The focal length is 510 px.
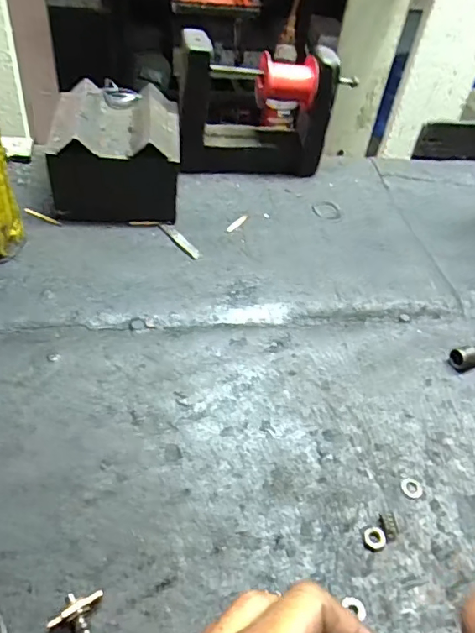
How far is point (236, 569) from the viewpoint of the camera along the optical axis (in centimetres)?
30.2

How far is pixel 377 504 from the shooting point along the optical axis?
1.098ft

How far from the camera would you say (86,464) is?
0.336 meters

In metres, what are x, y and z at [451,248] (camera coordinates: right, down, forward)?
(0.238, -0.076, 0.566)

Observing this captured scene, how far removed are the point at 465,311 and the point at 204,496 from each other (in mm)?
311

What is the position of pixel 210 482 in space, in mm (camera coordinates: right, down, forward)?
(-18, 110, 338)

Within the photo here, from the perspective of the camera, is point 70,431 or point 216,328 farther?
point 216,328

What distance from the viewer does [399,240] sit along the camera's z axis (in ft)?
1.821

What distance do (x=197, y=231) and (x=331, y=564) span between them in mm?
334

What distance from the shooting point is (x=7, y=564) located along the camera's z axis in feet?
0.960

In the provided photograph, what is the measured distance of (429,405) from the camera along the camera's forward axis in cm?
39.4

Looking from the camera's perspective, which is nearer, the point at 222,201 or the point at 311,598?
the point at 311,598

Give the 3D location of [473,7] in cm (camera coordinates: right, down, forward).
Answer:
(31.6, -41.4, 67.9)

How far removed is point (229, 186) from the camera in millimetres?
583

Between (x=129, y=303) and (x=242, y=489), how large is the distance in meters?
0.188

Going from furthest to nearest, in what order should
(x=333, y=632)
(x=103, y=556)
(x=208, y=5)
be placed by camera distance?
(x=208, y=5) → (x=103, y=556) → (x=333, y=632)

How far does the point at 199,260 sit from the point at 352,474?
9.54 inches

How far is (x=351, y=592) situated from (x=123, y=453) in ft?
0.546

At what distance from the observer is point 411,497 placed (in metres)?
0.339

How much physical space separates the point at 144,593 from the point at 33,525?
7.9 cm

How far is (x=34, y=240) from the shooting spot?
0.477 meters

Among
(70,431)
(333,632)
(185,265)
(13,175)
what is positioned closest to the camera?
(333,632)
